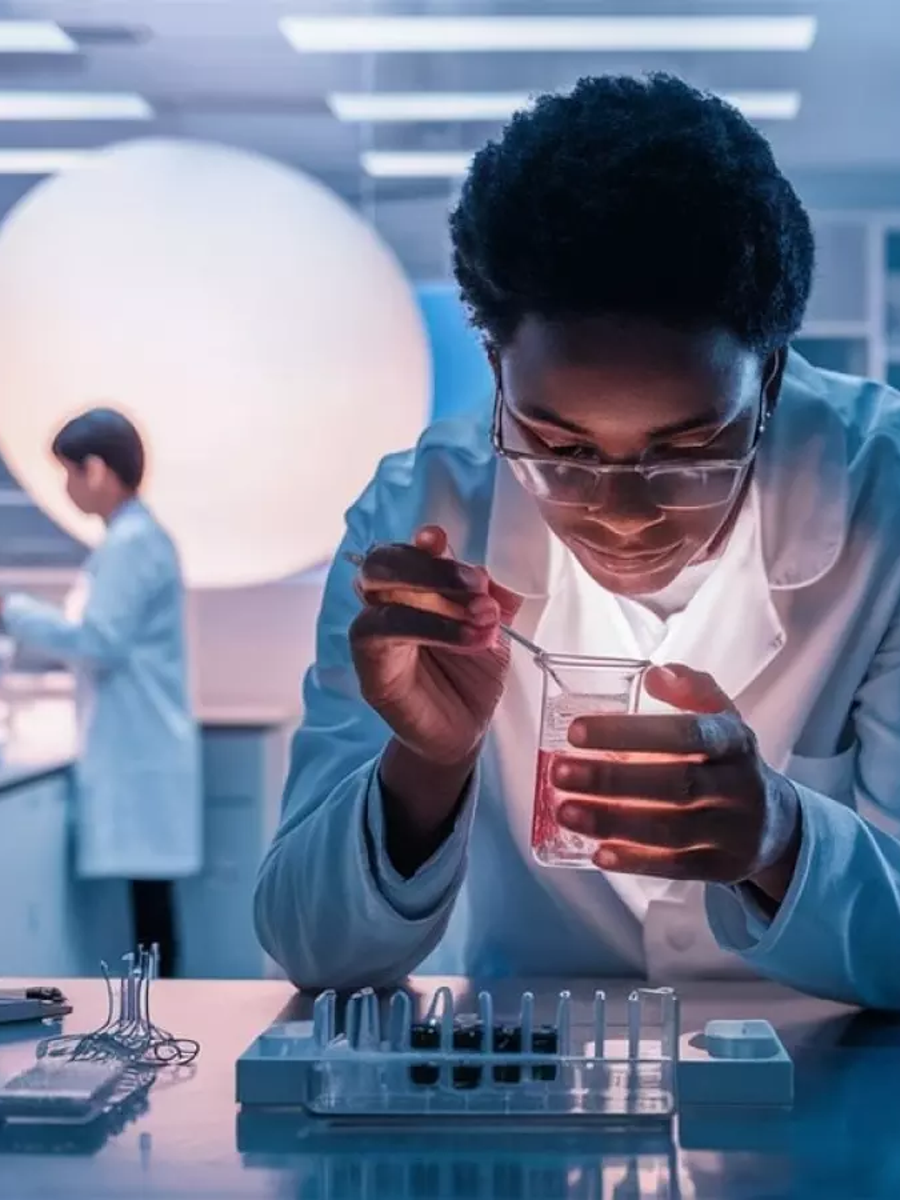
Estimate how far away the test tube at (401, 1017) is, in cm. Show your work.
Opposite edges: (403, 990), (397, 1051)
Actual span ≈ 3.8 cm
Span in pixels = √((403 − 397)² + (1051 − 990)²) = 61 px
Focal length ≈ 1790 px
Distance from the camera = focal length × actual span / span in pixels = 1790 × 3.8 / 61 = 111.5 cm
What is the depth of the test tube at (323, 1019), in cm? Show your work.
Opposite edges: (325, 990), (323, 1048)
Actual span ≈ 3.6 cm
Span in pixels = √((325 − 323)² + (1048 − 990)²) = 58 px
Distance from the camera = focal length × actual span / span in pixels = 1790 × 3.6 / 58 = 111.1 cm
